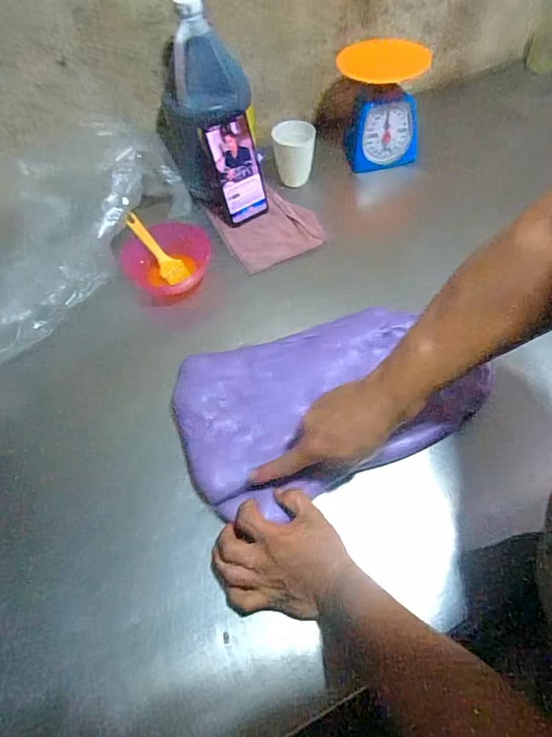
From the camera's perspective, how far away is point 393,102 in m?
0.831

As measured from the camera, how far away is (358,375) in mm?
608

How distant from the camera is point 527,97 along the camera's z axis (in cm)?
94.8

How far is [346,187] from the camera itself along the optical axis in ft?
2.947

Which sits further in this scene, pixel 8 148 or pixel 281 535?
pixel 8 148

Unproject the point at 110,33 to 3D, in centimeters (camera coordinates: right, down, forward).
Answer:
(-25.2, -51.0, 69.1)

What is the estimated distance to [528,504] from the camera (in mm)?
596

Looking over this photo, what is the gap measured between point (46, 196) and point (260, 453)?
531 millimetres

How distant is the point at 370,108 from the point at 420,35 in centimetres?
25.9

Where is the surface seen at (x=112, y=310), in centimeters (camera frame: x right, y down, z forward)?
(-25.4, -9.0, 70.5)

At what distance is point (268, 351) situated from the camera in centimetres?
63.9

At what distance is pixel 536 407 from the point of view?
0.630 metres

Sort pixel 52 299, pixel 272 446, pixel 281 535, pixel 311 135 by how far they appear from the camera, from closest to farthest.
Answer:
1. pixel 281 535
2. pixel 272 446
3. pixel 52 299
4. pixel 311 135

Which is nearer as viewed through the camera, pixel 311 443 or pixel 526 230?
pixel 526 230

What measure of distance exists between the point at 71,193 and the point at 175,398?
1.240ft

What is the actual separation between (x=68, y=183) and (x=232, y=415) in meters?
0.455

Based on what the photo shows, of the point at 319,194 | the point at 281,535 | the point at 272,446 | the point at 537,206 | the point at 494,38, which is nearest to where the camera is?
the point at 537,206

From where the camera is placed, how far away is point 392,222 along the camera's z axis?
3.156 ft

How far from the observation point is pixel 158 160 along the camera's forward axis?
78.3cm

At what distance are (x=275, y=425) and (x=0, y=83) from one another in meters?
0.647

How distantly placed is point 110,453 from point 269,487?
0.352 meters

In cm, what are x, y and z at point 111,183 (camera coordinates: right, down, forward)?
(-25.4, -28.5, 69.9)

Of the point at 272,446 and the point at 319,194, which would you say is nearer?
the point at 272,446
